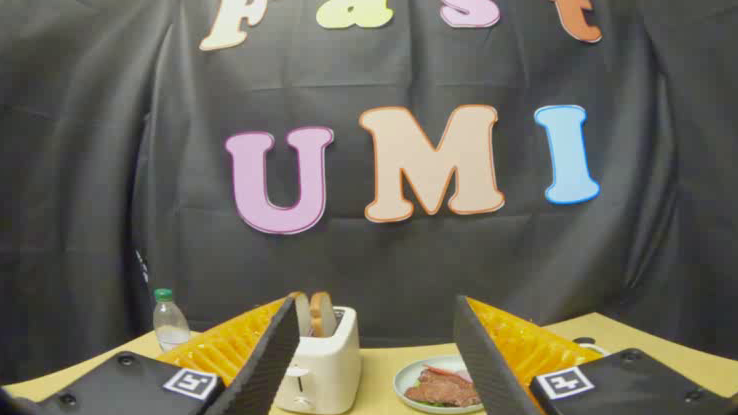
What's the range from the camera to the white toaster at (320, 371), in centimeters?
39.4
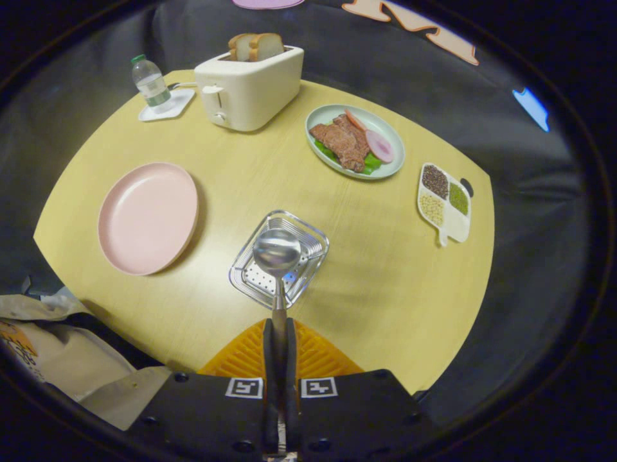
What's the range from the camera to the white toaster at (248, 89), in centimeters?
23.9
